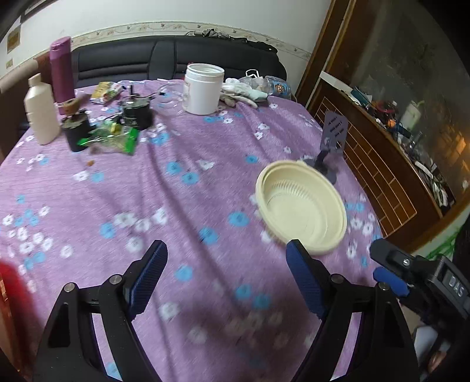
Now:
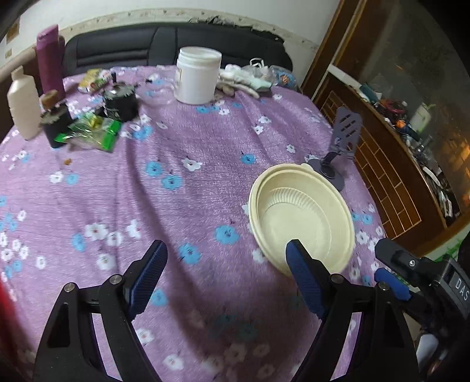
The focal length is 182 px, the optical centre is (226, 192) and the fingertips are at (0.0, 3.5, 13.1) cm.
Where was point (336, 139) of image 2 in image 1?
[326, 138]
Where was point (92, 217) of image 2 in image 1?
[120, 208]
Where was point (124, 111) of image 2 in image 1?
[140, 120]
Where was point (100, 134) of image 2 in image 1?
[121, 139]
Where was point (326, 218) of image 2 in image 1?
[321, 207]
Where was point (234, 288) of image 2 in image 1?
[248, 263]
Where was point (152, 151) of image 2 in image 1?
[170, 153]
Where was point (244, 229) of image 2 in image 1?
[253, 215]
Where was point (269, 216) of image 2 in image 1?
[273, 204]
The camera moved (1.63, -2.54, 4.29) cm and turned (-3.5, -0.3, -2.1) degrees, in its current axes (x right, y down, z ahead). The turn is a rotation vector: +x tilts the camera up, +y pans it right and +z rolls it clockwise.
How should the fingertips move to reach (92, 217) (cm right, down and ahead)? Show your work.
In image 1: (120, 208)
Lens distortion: too large to triangulate
Estimated depth: about 16.7 cm
Right of the camera: about -15.5 cm
Down from the camera: about 2.8 cm
Offset = (right, down, depth) - fingertips = (-15.5, 2.8, 16.7) - (0.0, 3.5, 13.1) = (-15.5, -0.7, 3.6) cm
Is that point where the fingertips would close? no
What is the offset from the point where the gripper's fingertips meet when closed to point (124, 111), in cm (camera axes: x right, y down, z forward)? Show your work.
In image 1: (140, 120)
Lens distortion: too large to triangulate
Estimated depth: about 24.7 cm
Right of the camera: about -17.0 cm
Down from the camera: about -13.6 cm
Offset = (right, down, depth) - fingertips = (-17.0, -13.6, 24.7) - (0.0, 3.5, 13.1) = (-17.0, -17.1, 11.6) cm
Is that point where the fingertips would close? no
